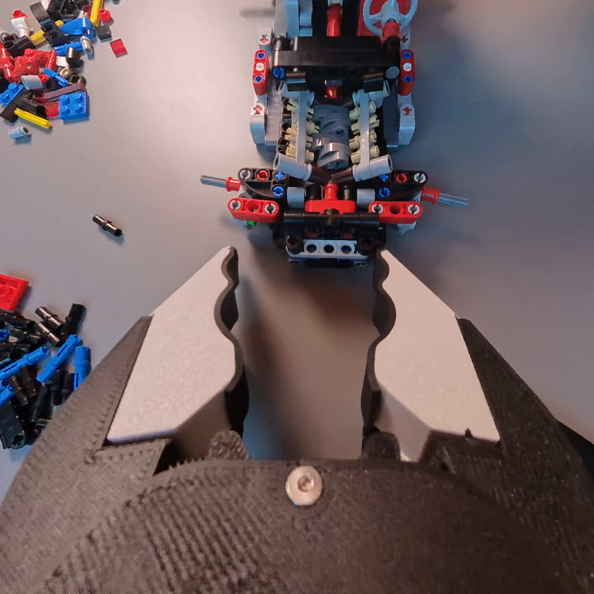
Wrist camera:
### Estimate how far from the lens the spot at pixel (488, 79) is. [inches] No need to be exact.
7 inches

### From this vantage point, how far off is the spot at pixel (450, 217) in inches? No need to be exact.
6 inches

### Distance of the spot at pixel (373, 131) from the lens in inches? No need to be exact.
5 inches

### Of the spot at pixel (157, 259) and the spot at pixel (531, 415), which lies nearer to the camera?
the spot at pixel (531, 415)

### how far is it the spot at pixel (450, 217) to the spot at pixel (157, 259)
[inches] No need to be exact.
6 inches

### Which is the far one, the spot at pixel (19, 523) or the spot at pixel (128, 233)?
the spot at pixel (128, 233)

